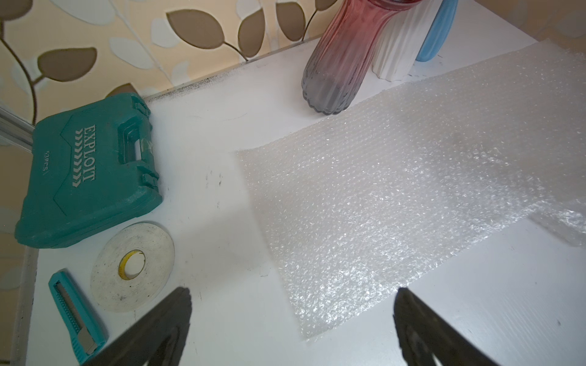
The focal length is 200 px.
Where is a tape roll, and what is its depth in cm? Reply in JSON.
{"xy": [121, 294], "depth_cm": 30.2}
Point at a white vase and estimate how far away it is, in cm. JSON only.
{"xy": [406, 31], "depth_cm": 36.5}
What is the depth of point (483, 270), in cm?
28.8
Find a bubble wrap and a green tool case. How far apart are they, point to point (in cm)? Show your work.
Bubble wrap: pixel (385, 187), depth ≈ 34.8 cm
Green tool case: pixel (92, 183), depth ≈ 32.8 cm
Difference across the image ≈ 47.9 cm
Depth difference = 34.8 − 32.8 = 2.0 cm
Total distance = √(difference across the image² + depth difference²) = √(47.9² + 2.0²) = 47.9 cm
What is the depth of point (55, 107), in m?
0.438
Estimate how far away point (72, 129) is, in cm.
37.5
